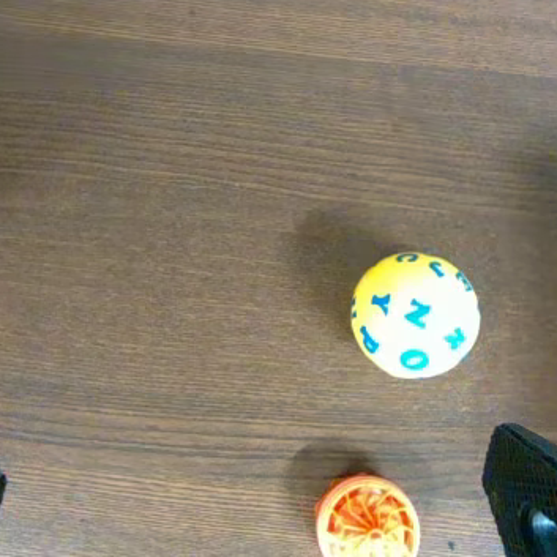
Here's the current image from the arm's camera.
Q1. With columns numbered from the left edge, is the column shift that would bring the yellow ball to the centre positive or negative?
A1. negative

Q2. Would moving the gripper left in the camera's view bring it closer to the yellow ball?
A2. no

